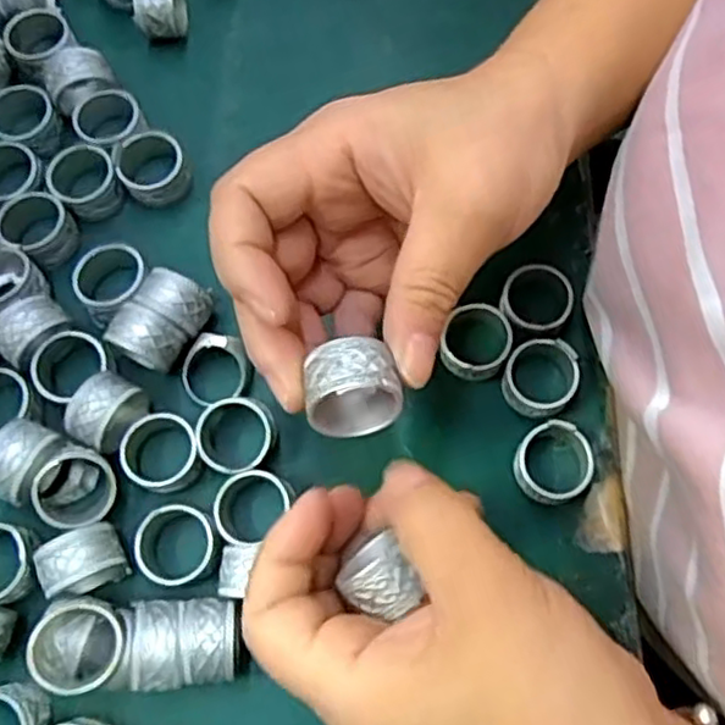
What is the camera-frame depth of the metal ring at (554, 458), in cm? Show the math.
Edges: (556, 418), (555, 507)
Physical size across the line of sight ≈ 3.3 cm
Size in the image = √((556 - 555)² + (507 - 418)²) = 89 px
Focal length ≈ 790 px
Distance = focal length × physical size / size in the image = 790 × 3.3 / 89 = 29.3 cm
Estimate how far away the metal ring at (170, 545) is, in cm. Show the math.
Edges: (173, 501), (173, 590)
Physical size across the line of sight ≈ 3.2 cm
Size in the image = 590 - 501 = 89 px
Distance = focal length × physical size / size in the image = 790 × 3.2 / 89 = 28.4 cm
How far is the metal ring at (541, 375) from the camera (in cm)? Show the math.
Edges: (539, 338), (539, 422)
Physical size across the line of sight ≈ 3.2 cm
Size in the image = 422 - 338 = 84 px
Distance = focal length × physical size / size in the image = 790 × 3.2 / 84 = 30.1 cm
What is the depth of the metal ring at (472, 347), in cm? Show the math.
Edges: (476, 302), (476, 382)
Physical size across the line of sight ≈ 3.1 cm
Size in the image = 382 - 302 = 80 px
Distance = focal length × physical size / size in the image = 790 × 3.1 / 80 = 30.6 cm
